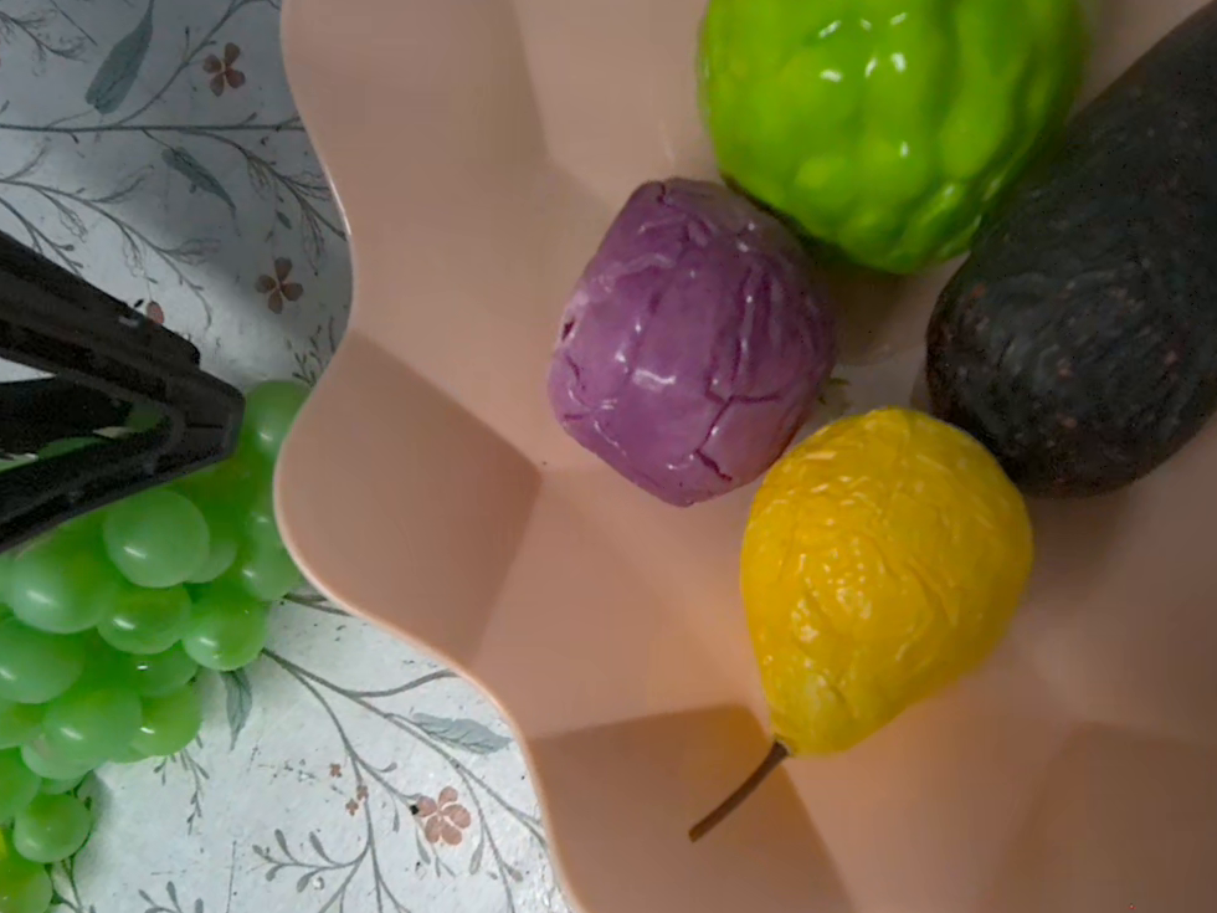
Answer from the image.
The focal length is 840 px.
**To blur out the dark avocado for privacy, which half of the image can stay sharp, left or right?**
left

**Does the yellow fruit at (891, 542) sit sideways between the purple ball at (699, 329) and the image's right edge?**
yes

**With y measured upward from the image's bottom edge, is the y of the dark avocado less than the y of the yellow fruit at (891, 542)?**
no

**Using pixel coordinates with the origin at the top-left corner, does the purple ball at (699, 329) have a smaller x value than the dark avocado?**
yes

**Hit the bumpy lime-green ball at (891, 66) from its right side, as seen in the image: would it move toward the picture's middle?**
yes

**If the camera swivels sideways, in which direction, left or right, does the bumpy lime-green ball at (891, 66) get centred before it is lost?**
right

